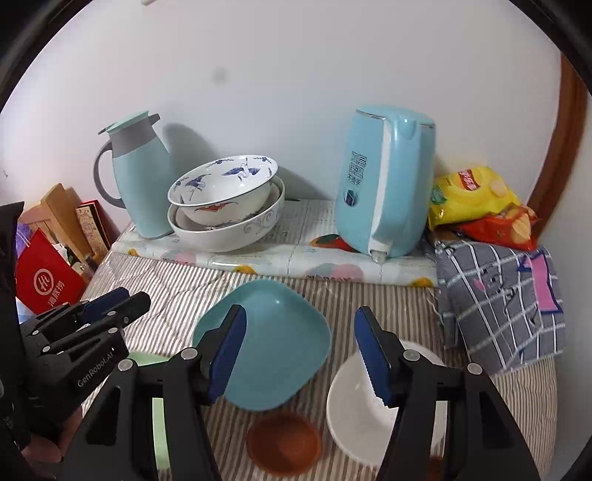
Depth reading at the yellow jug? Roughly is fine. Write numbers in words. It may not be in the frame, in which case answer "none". none
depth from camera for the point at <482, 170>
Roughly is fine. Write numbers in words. Two hundred eighty-five millimetres
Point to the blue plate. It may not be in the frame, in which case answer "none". <266, 344>
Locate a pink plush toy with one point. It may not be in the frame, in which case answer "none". none
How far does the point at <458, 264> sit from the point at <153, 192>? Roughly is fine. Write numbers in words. Four hundred eighty-eight millimetres
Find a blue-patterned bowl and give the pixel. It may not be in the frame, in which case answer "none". <222, 189>
